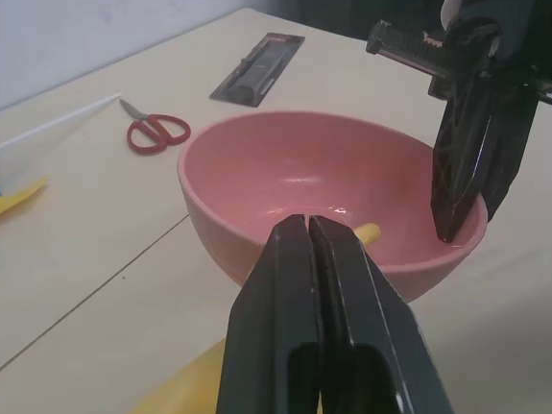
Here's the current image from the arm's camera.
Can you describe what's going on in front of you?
A pink bowl is in front of my gripper over a pale tabletop, with something yellow partly visible inside it. Another dark gripper is at the bowl's right edge. Red-handled scissors, a flat dark item and some yellow things are also around the table.

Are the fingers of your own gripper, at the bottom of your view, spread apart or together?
Together, or nearly so

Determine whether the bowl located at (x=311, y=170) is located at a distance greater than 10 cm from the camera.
yes

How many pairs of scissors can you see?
One

